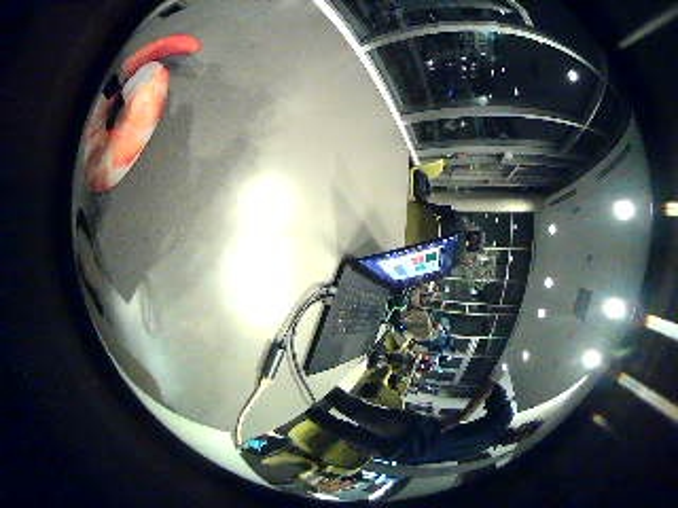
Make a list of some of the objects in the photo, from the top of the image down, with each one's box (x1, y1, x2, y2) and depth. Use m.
black laptop: [305, 235, 462, 375]; 0.315 m
yellow chair: [383, 330, 409, 351]; 2.146 m

